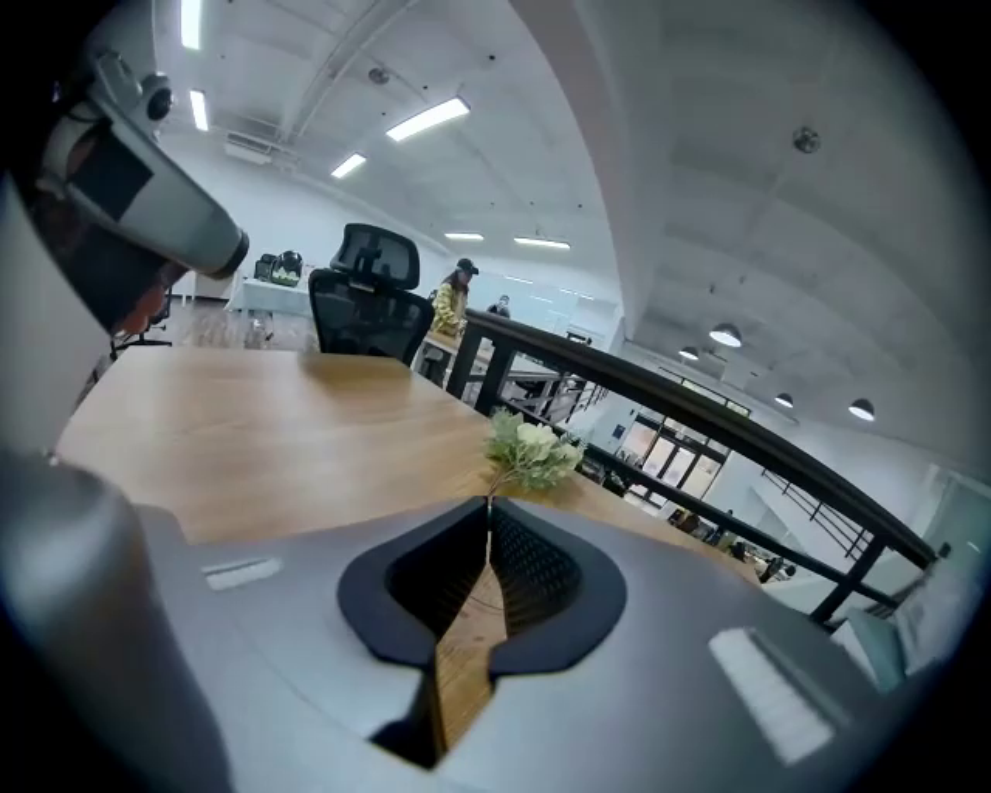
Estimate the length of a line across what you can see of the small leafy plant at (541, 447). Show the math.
Real size ≈ 16.4 cm
Endpoints: (485, 453), (573, 445)
Size in the image = √((573 − 485)² + (453 − 445)²) = 88 px
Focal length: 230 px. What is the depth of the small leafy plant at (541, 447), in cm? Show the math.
Depth = focal length × real size / size in the image = 230 × 16.4 / 88 = 42.9 cm
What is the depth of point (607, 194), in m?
1.317
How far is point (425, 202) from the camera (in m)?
4.834
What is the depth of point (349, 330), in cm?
83.1
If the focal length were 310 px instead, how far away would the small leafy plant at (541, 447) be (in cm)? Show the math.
Depth = focal length × real size / size in the image = 310 × 16.4 / 88 = 57.8 cm
